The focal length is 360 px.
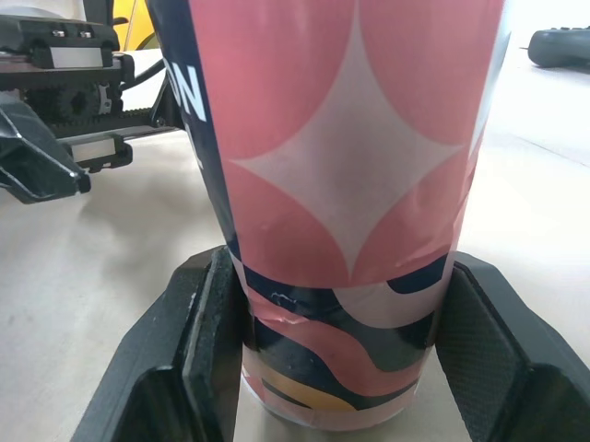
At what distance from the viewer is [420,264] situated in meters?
0.062

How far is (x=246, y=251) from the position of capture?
63mm

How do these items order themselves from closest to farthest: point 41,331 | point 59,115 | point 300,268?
1. point 300,268
2. point 41,331
3. point 59,115

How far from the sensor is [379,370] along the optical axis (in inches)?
2.89

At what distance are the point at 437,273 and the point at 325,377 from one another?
3.1cm

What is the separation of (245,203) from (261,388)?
0.053 m

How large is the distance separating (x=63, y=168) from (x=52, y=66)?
8.6 cm

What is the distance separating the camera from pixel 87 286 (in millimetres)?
139

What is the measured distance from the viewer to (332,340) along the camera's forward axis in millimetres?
67

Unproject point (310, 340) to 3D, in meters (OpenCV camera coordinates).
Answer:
(0.003, 0.022, 0.068)

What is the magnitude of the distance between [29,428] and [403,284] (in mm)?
102

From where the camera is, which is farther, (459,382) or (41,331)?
(41,331)

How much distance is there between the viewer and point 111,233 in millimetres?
170

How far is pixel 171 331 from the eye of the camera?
0.060 metres

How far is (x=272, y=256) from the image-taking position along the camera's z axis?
0.061 m

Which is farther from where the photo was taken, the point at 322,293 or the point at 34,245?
the point at 34,245

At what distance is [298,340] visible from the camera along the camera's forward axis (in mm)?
69

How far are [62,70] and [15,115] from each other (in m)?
0.070

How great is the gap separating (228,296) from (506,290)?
52 millimetres

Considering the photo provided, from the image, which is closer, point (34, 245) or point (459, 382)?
point (459, 382)

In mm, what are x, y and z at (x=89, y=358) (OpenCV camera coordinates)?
(-63, 42, 111)

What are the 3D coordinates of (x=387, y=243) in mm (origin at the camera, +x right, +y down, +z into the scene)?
(15, 4, 58)

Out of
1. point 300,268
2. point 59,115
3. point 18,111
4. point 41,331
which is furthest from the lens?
point 59,115
